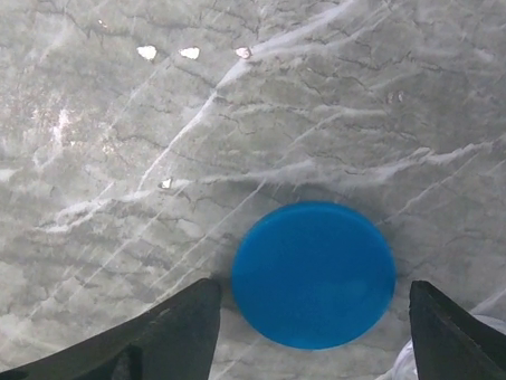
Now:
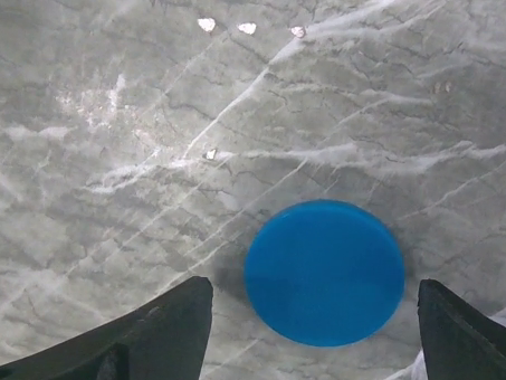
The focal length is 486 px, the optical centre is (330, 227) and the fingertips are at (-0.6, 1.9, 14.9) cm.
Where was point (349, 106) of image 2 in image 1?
[303, 124]
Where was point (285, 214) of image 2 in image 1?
[264, 222]
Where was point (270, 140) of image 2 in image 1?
[226, 164]
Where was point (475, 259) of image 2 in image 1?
[443, 262]
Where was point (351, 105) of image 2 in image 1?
[305, 122]
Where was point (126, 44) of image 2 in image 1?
[65, 78]
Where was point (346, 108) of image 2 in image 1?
[301, 126]
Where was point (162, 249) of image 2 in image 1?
[127, 282]
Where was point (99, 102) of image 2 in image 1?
[43, 140]
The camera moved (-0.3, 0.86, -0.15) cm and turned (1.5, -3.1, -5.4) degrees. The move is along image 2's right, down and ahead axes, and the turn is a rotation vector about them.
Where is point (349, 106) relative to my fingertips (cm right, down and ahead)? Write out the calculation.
Match in image 1: (303, 124)
Lens distortion: small
Without the rotation = (303, 124) rotated by (-1.5, 3.1, 5.4) degrees = (339, 136)
Disparity in y = 136 - 106 = 30 px
Pixels from centre = 136 - 227 = -91 px
Depth = (focal length · move down - pixels from centre · move ahead) / disparity = (486 · 0.86 - (-91) · (-0.15)) / 30 = (417.96 - 13.65) / 30 = 404.31 / 30 = 13.5 cm
Right of the camera = (x - centre x) · depth / focal length = (349 - 330) · 13.5 / 486 = 0.5 cm
Down from the camera = (y - centre y) · depth / focal length = (106 - 227) · 13.5 / 486 = -3.4 cm
Offset = (right, down, depth) - fingertips = (0.5, -3.4, 13.5) - (-0.6, 1.9, 14.9) = (1.1, -5.3, -1.4) cm
Is that point where the fingertips would close? no
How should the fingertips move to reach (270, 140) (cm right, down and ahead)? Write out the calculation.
Match in image 1: (226, 164)
Lens distortion: small
Without the rotation = (226, 164) rotated by (-1.5, 3.1, 5.4) degrees = (259, 169)
Disparity in y = 169 - 140 = 29 px
Pixels from centre = 169 - 227 = -58 px
Depth = (focal length · move down - pixels from centre · move ahead) / disparity = (486 · 0.86 - (-58) · (-0.15)) / 29 = (417.96 - 8.7) / 29 = 409.26 / 29 = 14.1 cm
Right of the camera = (x - centre x) · depth / focal length = (270 - 330) · 14.1 / 486 = -1.7 cm
Down from the camera = (y - centre y) · depth / focal length = (140 - 227) · 14.1 / 486 = -2.5 cm
Offset = (right, down, depth) - fingertips = (-1.7, -2.5, 14.1) - (-0.6, 1.9, 14.9) = (-1.1, -4.4, -0.8) cm
Is that point where the fingertips would close? no
